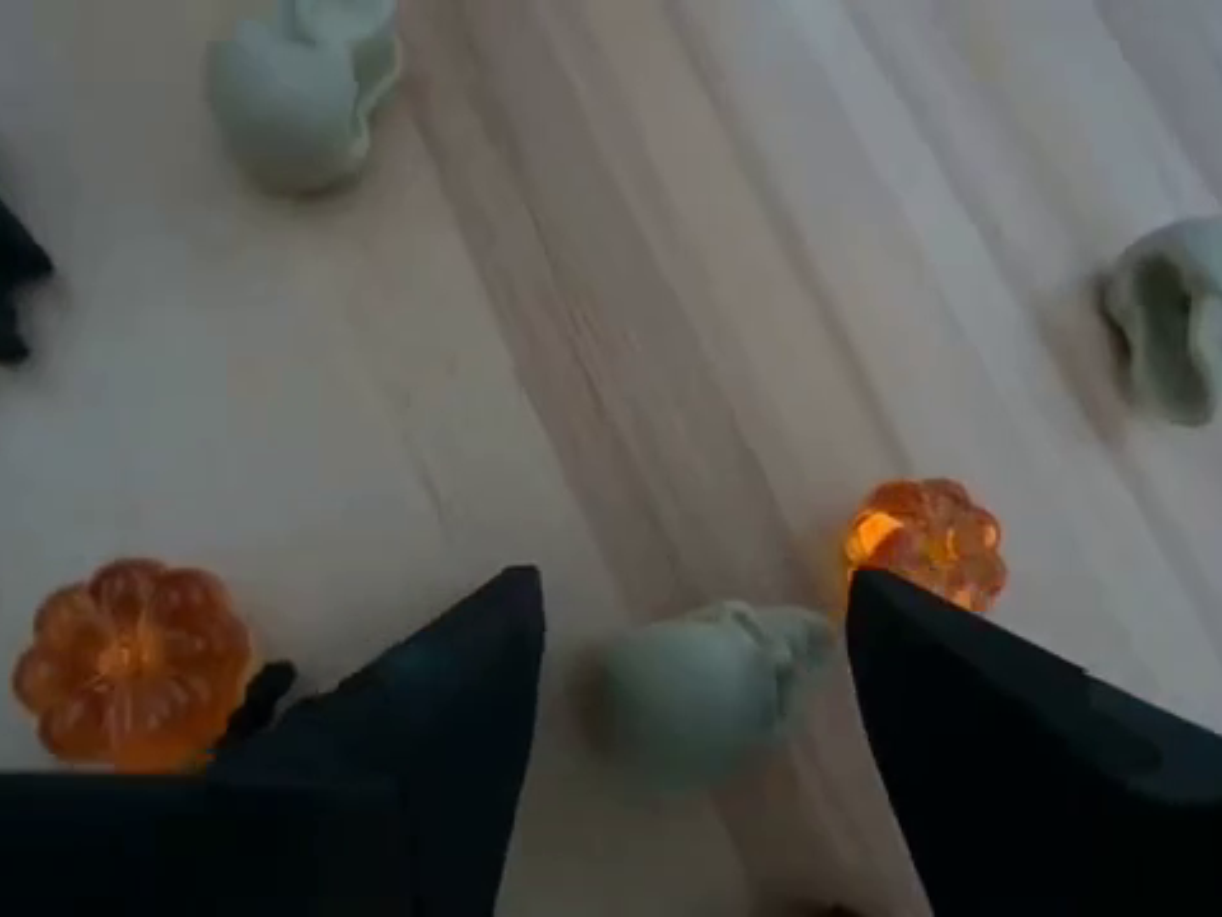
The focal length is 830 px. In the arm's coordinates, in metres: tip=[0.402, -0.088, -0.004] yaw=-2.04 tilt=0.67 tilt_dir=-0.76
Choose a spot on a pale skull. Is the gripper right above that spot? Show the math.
Pale skull: at (711, 686)
Spot straight below the gripper: (692, 604)
Error right in the picture ≈ -0.002 m
Error up in the picture ≈ -0.011 m
Picture right, in the arm's axes = (cos(yaw), sin(yaw)) = (cos(-2.04), sin(-2.04)) = (-0.452, -0.892)
Picture up, in the arm's axes = (-sin(yaw), cos(yaw)) = (0.892, -0.452)
Move = error right · picture right + error up · picture up = -0.002 · (-0.452, -0.892) + (-0.011) · (0.892, -0.452) = (-0.009, 0.007) m
Goal = tip + move = (0.402, -0.088) + (-0.009, 0.007) = (0.393, -0.081) m
Distance to move = √((-0.009)² + 0.007²) = 0.011 m
Lined up (within 0.02 m)? 0.011 < 0.02, so yes
